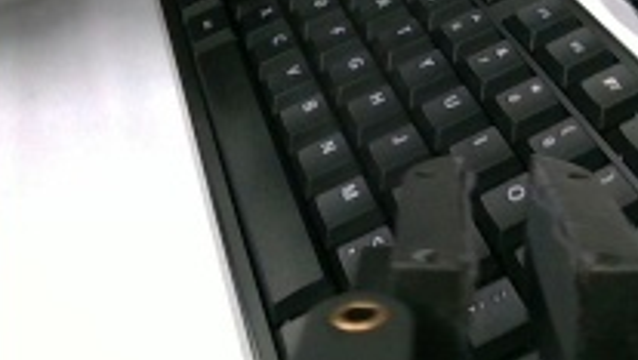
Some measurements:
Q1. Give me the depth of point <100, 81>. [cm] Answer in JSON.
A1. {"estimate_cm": 28.4}

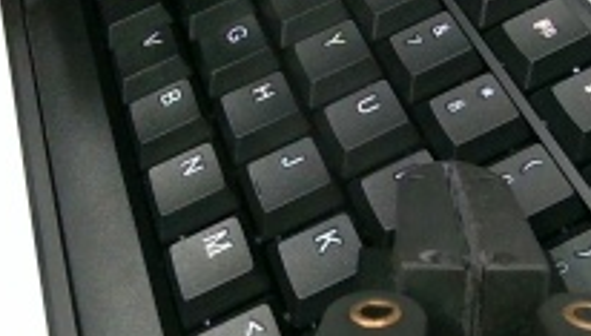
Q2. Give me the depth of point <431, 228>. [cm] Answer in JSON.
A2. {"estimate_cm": 7.6}

